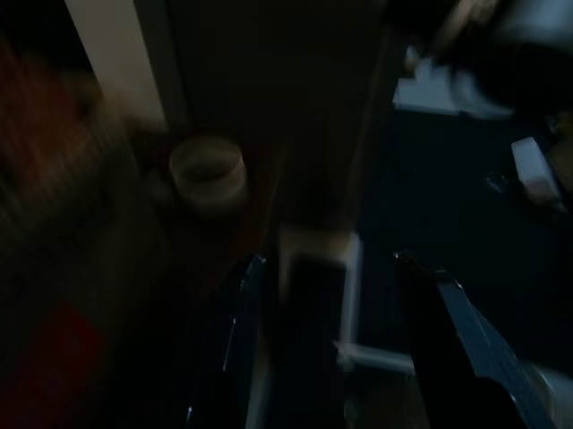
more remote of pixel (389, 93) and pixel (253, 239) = pixel (389, 93)
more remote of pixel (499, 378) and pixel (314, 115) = pixel (314, 115)
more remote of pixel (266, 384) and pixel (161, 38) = pixel (266, 384)
